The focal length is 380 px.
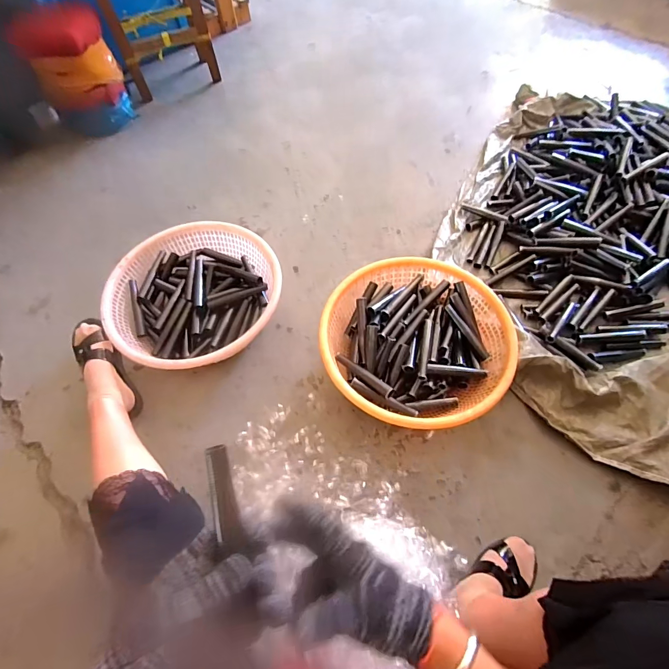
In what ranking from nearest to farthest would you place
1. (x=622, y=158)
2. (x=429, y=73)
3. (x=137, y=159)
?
(x=622, y=158) → (x=137, y=159) → (x=429, y=73)

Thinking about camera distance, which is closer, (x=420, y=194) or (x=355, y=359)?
(x=355, y=359)

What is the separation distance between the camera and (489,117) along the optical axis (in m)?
1.34

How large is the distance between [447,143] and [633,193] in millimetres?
571

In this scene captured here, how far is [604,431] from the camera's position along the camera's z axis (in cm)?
78.7

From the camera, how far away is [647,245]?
97.6cm

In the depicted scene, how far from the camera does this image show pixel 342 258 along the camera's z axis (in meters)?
1.06

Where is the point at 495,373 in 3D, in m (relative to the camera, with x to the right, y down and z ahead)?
(0.348, 0.084, 0.818)

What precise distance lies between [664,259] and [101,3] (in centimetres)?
179.5

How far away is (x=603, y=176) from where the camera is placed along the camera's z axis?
104.5 cm

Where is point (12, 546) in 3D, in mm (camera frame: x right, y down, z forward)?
(-618, 407, 724)

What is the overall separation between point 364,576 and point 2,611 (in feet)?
2.56

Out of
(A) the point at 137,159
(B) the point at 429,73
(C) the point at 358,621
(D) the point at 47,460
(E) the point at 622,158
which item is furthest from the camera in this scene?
(B) the point at 429,73

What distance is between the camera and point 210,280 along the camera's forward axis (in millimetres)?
959

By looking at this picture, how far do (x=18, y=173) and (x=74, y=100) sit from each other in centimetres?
30.3

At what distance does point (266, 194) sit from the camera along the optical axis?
47.05 inches

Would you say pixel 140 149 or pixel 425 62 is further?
pixel 425 62

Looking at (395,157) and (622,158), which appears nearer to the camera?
(622,158)

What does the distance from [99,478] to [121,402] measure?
17.2 centimetres

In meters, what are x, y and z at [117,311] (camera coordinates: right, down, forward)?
(-0.502, -0.054, 0.873)

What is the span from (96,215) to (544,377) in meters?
1.30

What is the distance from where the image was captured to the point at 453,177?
1.20 m

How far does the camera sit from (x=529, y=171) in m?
1.09
